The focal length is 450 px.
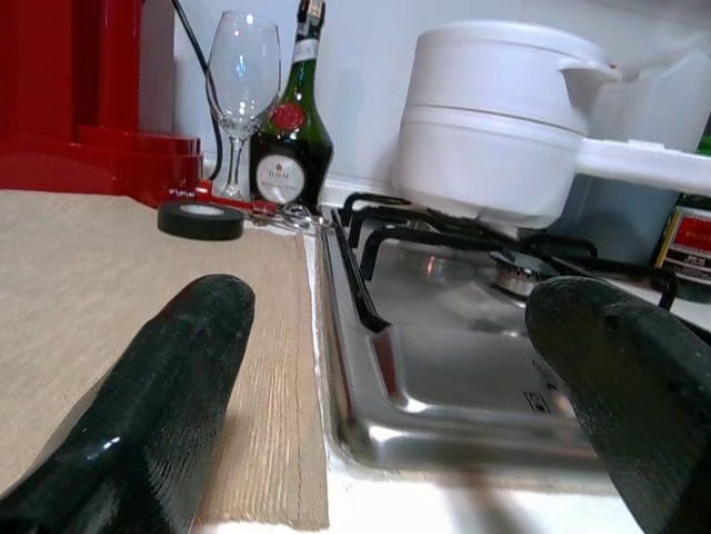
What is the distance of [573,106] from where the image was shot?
38.6cm

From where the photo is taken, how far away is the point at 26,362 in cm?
14.4

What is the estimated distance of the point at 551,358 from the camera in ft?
0.315

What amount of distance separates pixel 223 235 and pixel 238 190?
0.532 feet

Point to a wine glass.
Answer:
(241, 79)

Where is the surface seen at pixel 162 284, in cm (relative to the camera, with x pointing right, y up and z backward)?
(-10.0, -1.1, -23.0)

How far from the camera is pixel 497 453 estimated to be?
0.135m

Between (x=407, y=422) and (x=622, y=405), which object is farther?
(x=407, y=422)

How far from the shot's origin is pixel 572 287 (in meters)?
0.090

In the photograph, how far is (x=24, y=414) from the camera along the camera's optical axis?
122 millimetres

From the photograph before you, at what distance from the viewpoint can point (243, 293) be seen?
9.6cm

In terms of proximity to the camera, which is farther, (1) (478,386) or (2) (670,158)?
(2) (670,158)

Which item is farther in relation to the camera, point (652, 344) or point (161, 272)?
point (161, 272)

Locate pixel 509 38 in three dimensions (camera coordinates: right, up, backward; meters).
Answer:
(0.128, 0.187, -0.371)

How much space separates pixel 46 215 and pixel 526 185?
38.0 cm

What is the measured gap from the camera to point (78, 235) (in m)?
0.281

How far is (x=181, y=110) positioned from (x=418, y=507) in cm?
54.8

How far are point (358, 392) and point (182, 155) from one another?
0.386m
